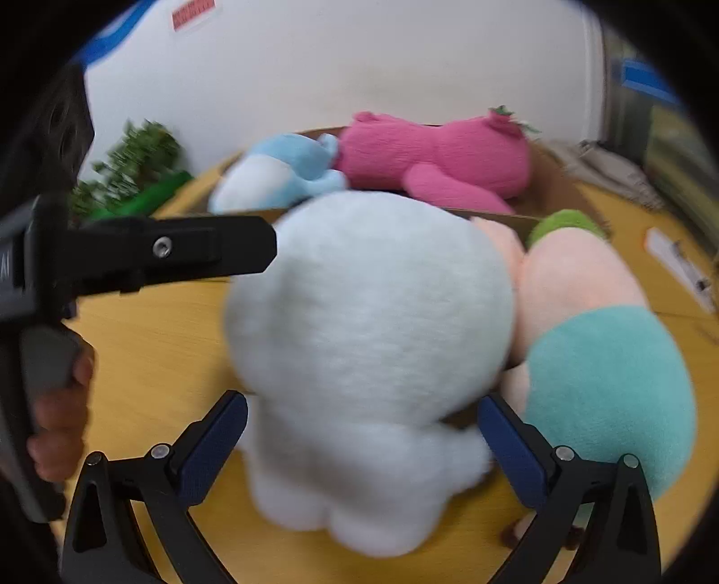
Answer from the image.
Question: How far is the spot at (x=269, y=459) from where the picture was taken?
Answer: The depth is 4.5in.

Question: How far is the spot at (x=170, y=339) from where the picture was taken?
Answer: The depth is 9.5in.

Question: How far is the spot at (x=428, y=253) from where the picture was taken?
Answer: The depth is 4.2in.

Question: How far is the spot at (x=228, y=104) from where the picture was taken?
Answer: The depth is 29.6in.

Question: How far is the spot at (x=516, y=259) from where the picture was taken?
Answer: The depth is 5.7in.

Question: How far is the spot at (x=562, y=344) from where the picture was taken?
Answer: The depth is 3.8in.

